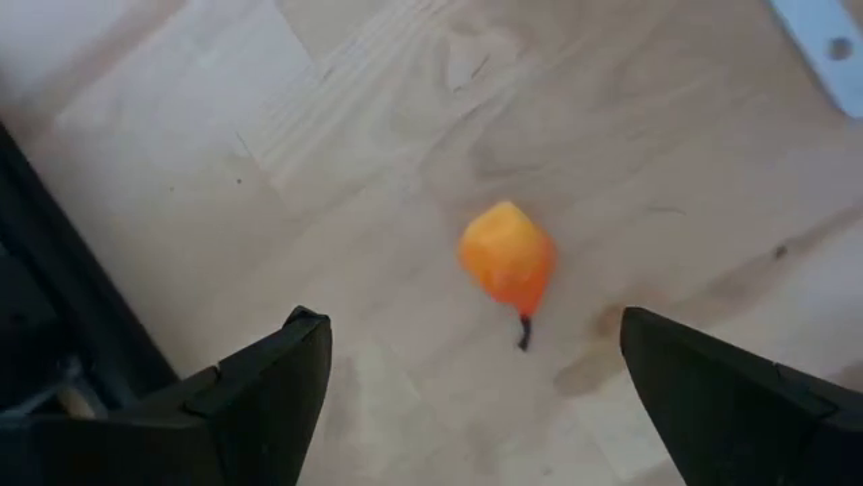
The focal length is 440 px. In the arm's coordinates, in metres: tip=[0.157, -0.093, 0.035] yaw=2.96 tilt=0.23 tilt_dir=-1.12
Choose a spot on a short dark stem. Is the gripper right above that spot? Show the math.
Short dark stem: at (526, 317)
Spot straight below the gripper: (480, 284)
Gap right in the image ≈ 0.016 m
Gap up in the image ≈ -0.015 m
Image right, in the arm's axes = (cos(yaw), sin(yaw)) = (cos(2.96), sin(2.96)) = (-0.984, 0.181)
Image up, in the arm's axes = (-sin(yaw), cos(yaw)) = (-0.181, -0.984)
Move = gap right × image right + gap up × image up = 0.016 × (-0.984, 0.181) + (-0.015) × (-0.181, -0.984) = (-0.013, 0.018) m
New position = tip + move = (0.157, -0.093) + (-0.013, 0.018) = (0.144, -0.075) m
Distance to move = √((-0.013)² + 0.018²) = 0.022 m
Lined up (within 0.02 m)? 0.022 ≥ 0.02, so no
